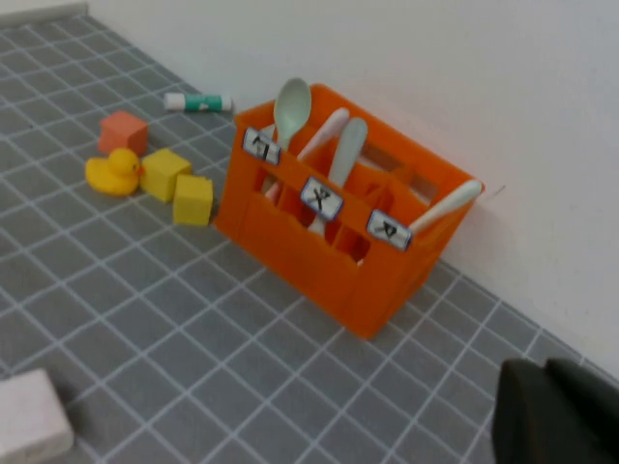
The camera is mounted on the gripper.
Input: Distance of point <341, 73> from the lens?
Output: 0.640m.
Input: I'm checking: point <221, 151> further than 0.45m from the camera? Yes or no?
Output: Yes.
Input: Could you figure out which of point <236, 69> and point <324, 284> is farther away?
Output: Point <236, 69>.
Input: Measured from the camera, is point <345, 48> farther than point <399, 185>? Yes or no?
Output: Yes.
Input: What's the depth of point <578, 75> in this frame?
Output: 0.511m.
Input: How far is point <345, 48> from point <399, 185>?
Output: 0.191m.
Input: What's the distance between point <341, 73> and point <221, 151>?
Output: 0.165m.
Input: What is the direct line distance between point <578, 75> and point <324, 284>?
Output: 0.287m.
